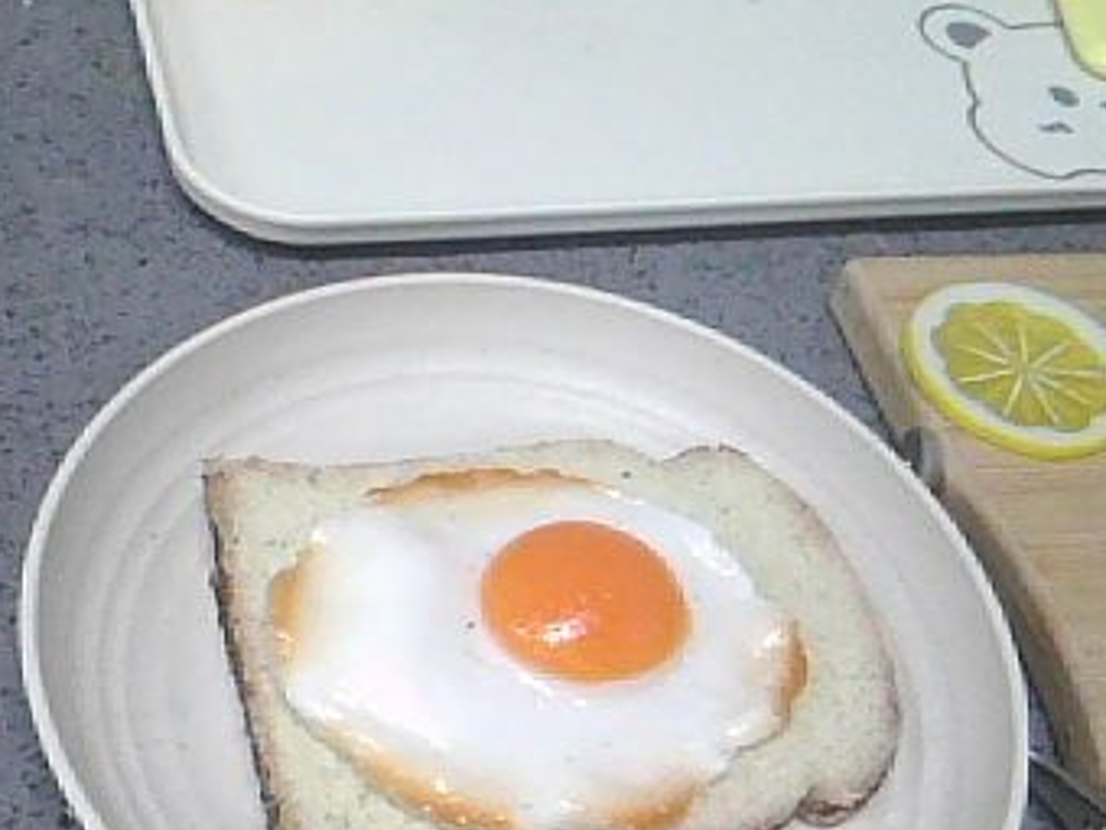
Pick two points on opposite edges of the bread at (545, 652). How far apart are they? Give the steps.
True span ~ 13.4 cm
Endpoints: (246, 707), (864, 595)
Apparent span = sqrt((864 - 246)**2 + (707 - 595)**2) = 628 px
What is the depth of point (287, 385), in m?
0.361
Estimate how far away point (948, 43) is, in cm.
52.8
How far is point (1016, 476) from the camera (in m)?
0.376
